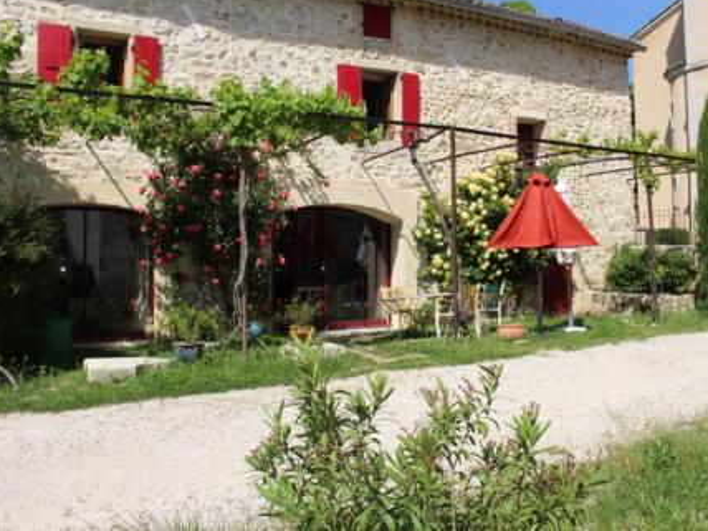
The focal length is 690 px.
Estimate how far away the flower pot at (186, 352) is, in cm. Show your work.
Edge pixels: (173, 351), (202, 352)
Actual size ≈ 32.8 cm
Apparent size = √((202 - 173)² + (352 - 351)²) = 29 px
Distance = focal length × actual size / apparent size = 690 × 32.8 / 29 = 780.4 cm
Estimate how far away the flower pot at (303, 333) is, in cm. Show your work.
Edge pixels: (289, 333), (315, 333)
Actual size ≈ 33.2 cm
Apparent size = 315 - 289 = 26 px
Distance = focal length × actual size / apparent size = 690 × 33.2 / 26 = 881.1 cm
